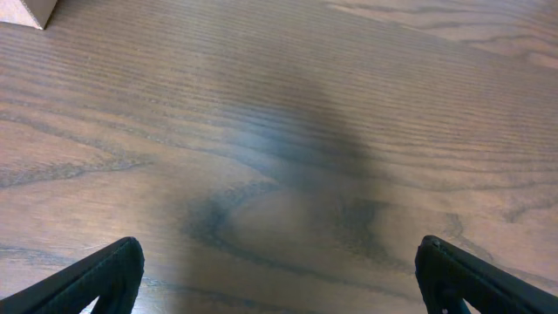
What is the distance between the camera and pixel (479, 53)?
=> roughly 27.8 cm
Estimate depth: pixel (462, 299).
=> roughly 7.2 cm
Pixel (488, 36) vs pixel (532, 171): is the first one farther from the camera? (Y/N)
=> Y
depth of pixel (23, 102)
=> roughly 17.3 cm
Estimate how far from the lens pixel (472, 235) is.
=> roughly 19.9 cm
